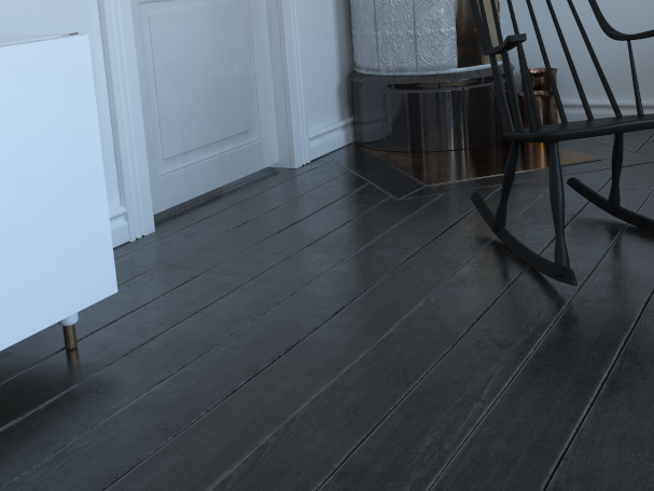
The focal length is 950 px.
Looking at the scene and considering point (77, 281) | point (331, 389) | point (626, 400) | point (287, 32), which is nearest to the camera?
point (626, 400)

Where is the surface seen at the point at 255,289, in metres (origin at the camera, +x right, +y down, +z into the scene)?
(-0.19, 0.12, 2.59)

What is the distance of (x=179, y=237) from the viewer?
3.12 m

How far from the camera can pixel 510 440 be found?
174cm

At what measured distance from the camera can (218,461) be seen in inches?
69.2

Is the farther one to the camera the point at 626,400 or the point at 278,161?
the point at 278,161

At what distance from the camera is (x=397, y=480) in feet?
5.40

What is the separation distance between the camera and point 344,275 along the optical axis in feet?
8.67

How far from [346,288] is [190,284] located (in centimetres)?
45

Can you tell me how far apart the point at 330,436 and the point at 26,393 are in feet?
2.31

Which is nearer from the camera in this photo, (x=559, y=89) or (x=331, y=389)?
(x=331, y=389)

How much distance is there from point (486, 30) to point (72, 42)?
127 centimetres

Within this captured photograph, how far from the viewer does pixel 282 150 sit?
13.1ft

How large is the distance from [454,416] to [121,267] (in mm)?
1366

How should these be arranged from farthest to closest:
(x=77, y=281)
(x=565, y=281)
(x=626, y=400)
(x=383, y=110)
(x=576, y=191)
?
(x=383, y=110) > (x=576, y=191) > (x=565, y=281) > (x=77, y=281) > (x=626, y=400)

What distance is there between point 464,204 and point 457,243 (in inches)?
17.0

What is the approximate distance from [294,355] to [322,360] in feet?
0.24

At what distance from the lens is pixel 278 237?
3.04 meters

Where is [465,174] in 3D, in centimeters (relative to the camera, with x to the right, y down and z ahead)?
(54, -27, 365)

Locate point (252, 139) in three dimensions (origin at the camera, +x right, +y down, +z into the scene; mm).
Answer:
(-302, -427, 3832)

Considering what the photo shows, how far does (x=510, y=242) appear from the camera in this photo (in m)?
2.73

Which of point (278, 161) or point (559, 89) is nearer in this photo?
point (278, 161)

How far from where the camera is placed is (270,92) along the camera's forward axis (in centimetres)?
391
